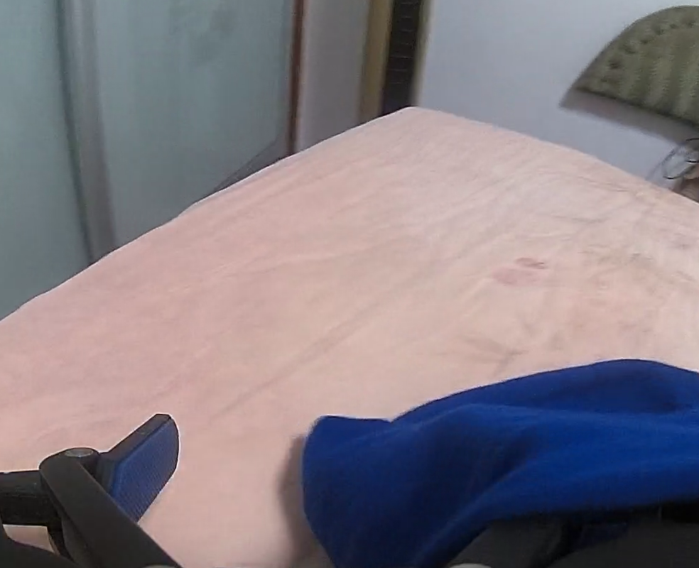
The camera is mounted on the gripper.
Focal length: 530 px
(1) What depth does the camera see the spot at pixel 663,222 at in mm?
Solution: 469mm.
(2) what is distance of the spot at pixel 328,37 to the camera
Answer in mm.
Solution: 1323mm.
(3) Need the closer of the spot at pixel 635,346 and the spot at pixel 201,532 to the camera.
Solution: The spot at pixel 201,532.
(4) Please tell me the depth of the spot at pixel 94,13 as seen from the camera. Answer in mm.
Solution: 630mm.
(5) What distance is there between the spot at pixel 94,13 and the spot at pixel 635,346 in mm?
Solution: 764mm.
